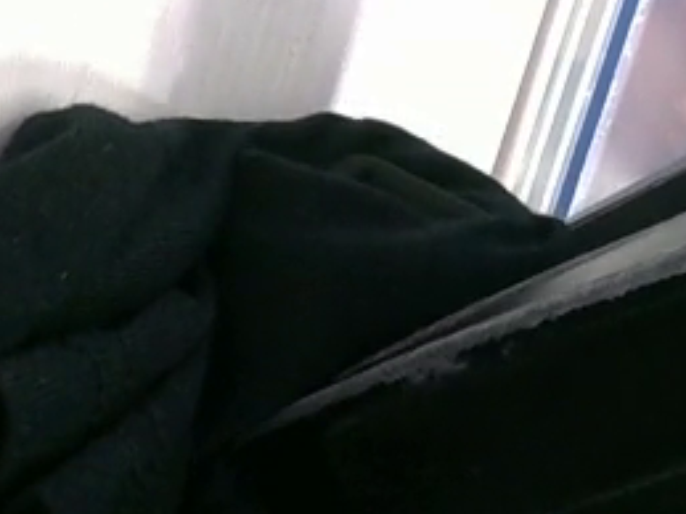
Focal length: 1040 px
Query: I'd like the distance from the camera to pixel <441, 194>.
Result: The camera is 134 millimeters from pixel <441, 194>.
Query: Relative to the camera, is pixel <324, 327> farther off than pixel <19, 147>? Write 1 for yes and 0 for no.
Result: 1
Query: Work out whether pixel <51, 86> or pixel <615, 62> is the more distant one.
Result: pixel <615, 62>
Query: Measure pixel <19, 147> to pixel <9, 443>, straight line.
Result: Around 28 millimeters.
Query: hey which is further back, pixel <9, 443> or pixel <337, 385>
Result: Pixel <337, 385> is more distant.
